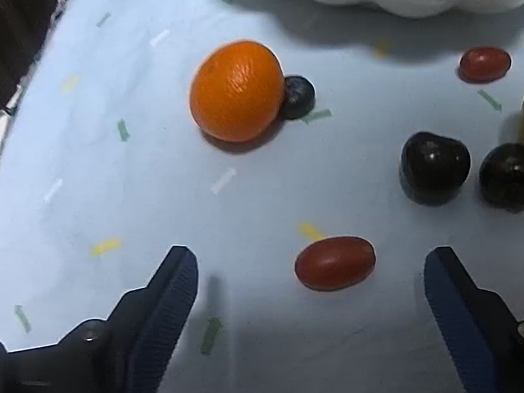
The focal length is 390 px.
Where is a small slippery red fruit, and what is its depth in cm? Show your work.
Position in the image: (335, 262)
Endpoints: (294, 272), (375, 255)
Size in the image = sqrt((375 - 294)^2 + (272 - 255)^2) = 83 px
Actual size ≈ 3.0 cm
Distance = focal length * actual size / size in the image = 390 * 3.0 / 83 = 14.1 cm
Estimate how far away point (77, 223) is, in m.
0.164
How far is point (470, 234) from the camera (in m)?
0.149
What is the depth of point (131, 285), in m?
0.147
